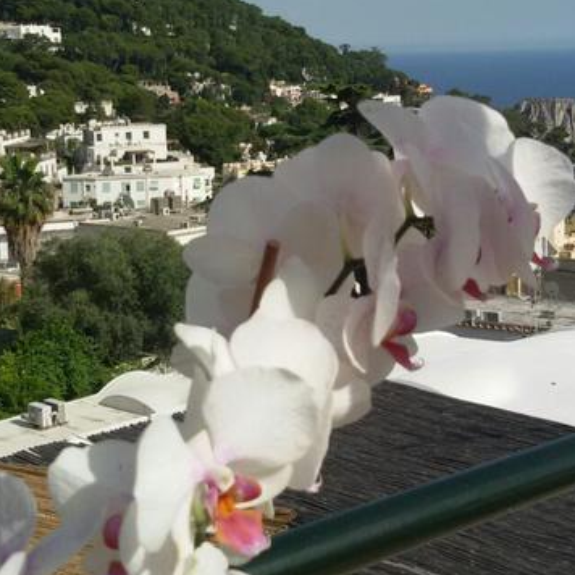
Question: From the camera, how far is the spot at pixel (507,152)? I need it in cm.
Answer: 73.8 cm

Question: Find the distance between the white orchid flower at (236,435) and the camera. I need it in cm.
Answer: 73.3 cm

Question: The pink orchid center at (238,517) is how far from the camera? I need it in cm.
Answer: 73.3 cm

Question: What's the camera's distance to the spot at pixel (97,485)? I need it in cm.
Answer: 73.3 cm

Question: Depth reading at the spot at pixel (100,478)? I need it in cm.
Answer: 73.3 cm

